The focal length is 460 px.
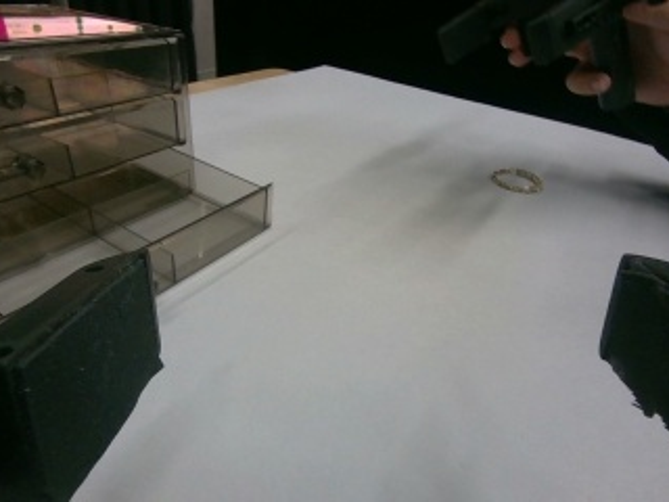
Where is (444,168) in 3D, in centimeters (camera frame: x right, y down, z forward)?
(9.8, -7.4, 40.6)

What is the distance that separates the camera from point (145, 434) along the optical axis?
165 mm

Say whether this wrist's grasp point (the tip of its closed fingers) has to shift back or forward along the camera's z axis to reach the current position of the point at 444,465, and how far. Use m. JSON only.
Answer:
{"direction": "forward", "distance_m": 0.051}

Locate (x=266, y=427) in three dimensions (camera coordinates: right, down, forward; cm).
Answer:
(-2.6, 6.7, 17.2)

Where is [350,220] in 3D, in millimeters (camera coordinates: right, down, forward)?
(11, -21, 312)

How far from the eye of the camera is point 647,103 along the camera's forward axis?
0.342 m

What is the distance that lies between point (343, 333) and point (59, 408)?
162 mm

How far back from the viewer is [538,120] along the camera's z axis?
559mm

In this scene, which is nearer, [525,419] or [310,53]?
[525,419]

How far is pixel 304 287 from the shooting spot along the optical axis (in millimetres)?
246

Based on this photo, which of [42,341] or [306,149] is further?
[306,149]

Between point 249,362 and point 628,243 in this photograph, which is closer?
point 249,362

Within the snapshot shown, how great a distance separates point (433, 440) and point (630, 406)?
0.307ft

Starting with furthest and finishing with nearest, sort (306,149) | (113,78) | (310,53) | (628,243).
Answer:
(310,53) → (306,149) → (628,243) → (113,78)

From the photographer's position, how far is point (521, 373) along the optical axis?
20.7 centimetres

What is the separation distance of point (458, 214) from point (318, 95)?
1.016 ft

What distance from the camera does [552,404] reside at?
0.193 metres

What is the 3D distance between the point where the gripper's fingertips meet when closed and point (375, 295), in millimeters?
134

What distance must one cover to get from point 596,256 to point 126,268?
30.5cm

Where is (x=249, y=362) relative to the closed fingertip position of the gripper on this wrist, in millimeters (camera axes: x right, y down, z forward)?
(-47, 41, 84)

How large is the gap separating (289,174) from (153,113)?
0.121 metres

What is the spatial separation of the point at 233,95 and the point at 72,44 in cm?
32.6

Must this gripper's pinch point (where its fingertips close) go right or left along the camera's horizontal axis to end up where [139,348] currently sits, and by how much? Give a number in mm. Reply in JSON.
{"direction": "left", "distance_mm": 45}

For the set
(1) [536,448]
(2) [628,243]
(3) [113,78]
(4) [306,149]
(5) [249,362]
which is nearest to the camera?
(1) [536,448]

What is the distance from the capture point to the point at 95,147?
0.806ft

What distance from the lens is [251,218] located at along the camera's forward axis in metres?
0.271

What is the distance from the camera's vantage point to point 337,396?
7.36 inches
